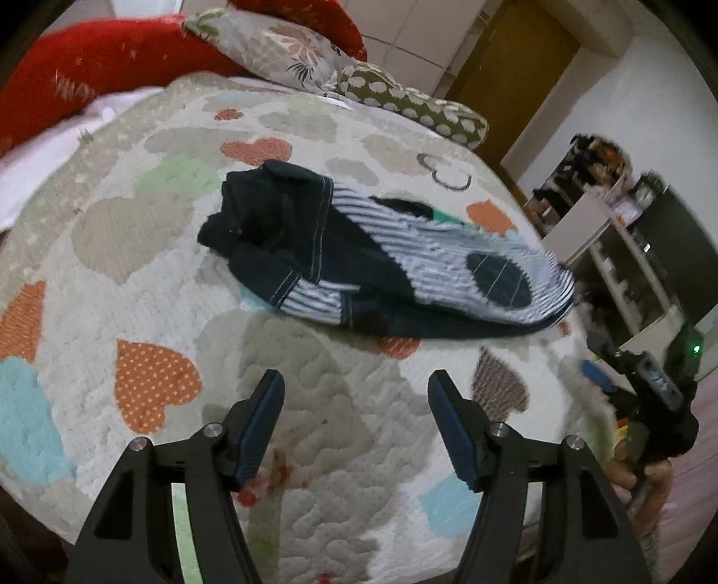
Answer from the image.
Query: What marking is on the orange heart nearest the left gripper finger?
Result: It is covered in small pale dots.
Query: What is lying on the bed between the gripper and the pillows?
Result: a folded dark and striped garment
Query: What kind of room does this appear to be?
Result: It appears to be a bedroom.
Query: What's the distance to the heart-patterned bedspread at pixel column 148, row 279 from the camera position? Give it in metres. Round it.
Result: 0.16 m
